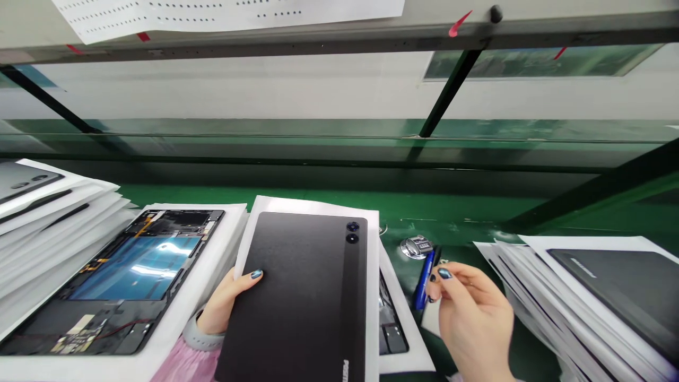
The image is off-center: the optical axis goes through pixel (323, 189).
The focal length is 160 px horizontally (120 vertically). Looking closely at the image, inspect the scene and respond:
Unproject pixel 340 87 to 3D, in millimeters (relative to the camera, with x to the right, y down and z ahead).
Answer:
(178, -1456, 1765)

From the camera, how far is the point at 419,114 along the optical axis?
1.85m

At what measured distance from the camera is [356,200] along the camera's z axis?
1.605 ft

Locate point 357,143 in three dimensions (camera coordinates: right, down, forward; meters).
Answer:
(0.183, -0.325, 0.870)

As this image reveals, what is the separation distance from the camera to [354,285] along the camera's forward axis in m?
0.19

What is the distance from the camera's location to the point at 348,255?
0.20 meters

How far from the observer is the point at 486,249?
0.34 metres

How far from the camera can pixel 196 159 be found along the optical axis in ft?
2.41

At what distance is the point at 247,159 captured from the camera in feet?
2.30

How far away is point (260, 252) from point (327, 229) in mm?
100

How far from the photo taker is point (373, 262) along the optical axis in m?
0.23

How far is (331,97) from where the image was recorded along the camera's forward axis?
188.5 centimetres

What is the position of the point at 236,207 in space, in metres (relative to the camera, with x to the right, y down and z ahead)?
(-0.176, 0.049, 0.336)

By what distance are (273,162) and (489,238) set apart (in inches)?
28.49

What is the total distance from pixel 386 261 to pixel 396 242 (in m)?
0.09

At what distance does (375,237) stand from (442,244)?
23.8cm
